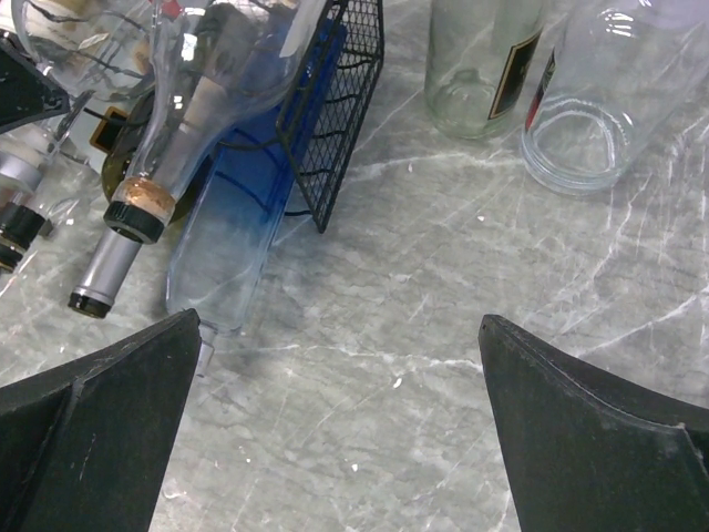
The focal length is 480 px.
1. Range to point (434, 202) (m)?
~0.41 m
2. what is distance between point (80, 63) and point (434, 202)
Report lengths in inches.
~11 in
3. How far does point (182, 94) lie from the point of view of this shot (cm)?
~26 cm
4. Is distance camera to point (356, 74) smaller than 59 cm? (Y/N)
Y
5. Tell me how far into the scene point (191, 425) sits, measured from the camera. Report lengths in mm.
~368 mm
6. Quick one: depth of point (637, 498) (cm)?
~6 cm
